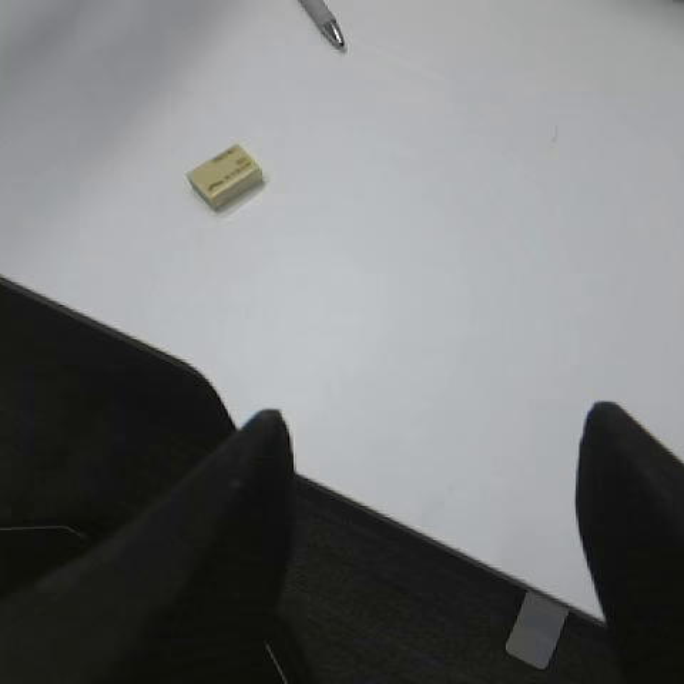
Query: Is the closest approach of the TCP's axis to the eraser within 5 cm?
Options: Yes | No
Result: No
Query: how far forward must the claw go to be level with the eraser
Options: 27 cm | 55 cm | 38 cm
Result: 27 cm
